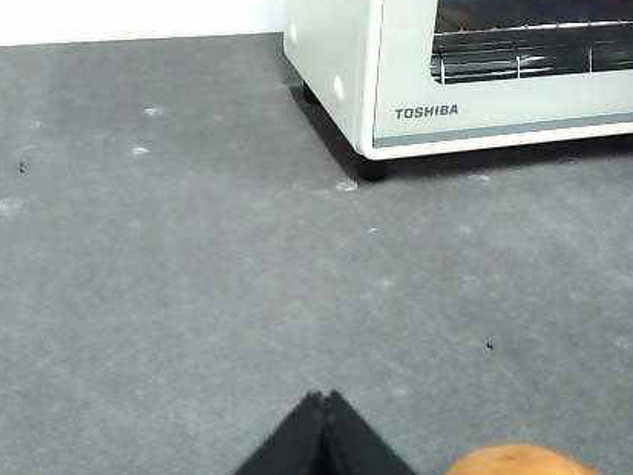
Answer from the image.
**Which is the far one, pixel (371, 409) or pixel (572, 143)?**
pixel (572, 143)

**What's the camera's distance to pixel (13, 209)?**
424 millimeters

**I'm trying to tell which is farther from the camera, pixel (488, 282) or pixel (22, 65).**
pixel (22, 65)

**the depth at pixel (69, 247)?**
389 millimeters

**Give me the range from the camera to pixel (630, 215).**
433 millimeters

